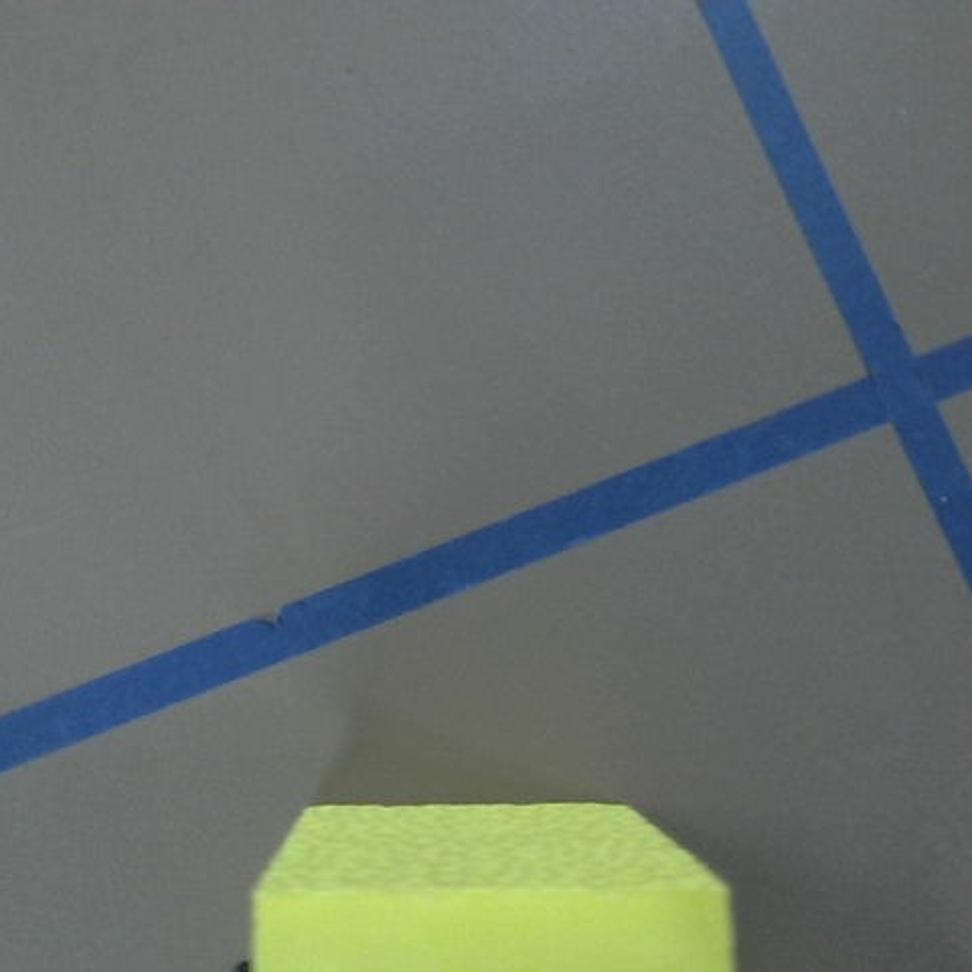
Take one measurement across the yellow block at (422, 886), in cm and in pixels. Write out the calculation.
Actual size ~ 6.0 cm
Edges: (256, 886), (727, 886)
Size in the image = 727 - 256 = 471 px
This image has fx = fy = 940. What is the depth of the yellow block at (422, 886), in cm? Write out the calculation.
Depth = focal length * actual size / size in the image = 940 * 6.0 / 471 = 12.0 cm
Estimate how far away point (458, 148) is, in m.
0.20
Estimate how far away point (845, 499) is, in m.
0.19
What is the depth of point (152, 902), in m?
0.18
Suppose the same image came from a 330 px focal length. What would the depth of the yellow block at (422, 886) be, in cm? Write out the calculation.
Depth = focal length * actual size / size in the image = 330 * 6.0 / 471 = 4.2 cm
